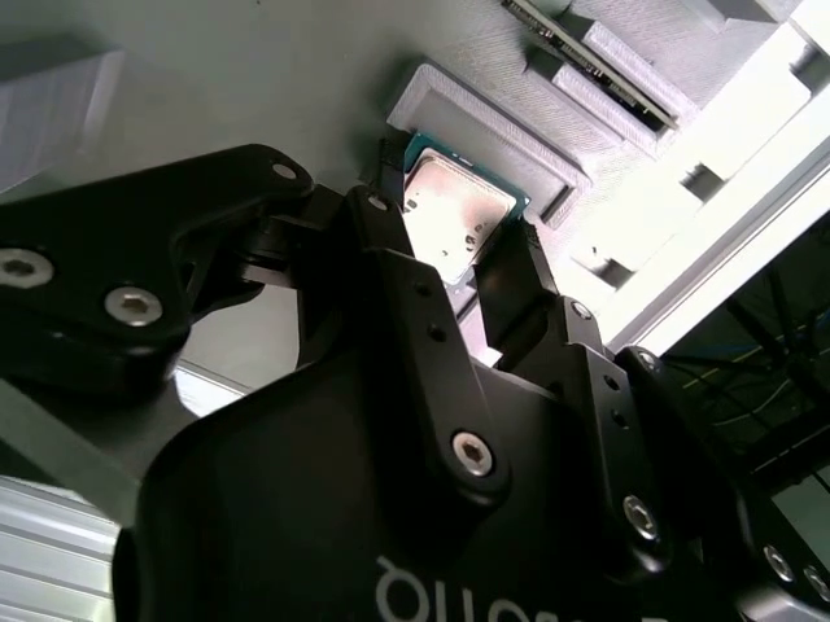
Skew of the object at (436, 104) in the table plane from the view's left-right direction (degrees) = 33
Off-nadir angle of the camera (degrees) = 35
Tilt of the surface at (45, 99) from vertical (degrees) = 2
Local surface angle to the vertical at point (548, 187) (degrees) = 76
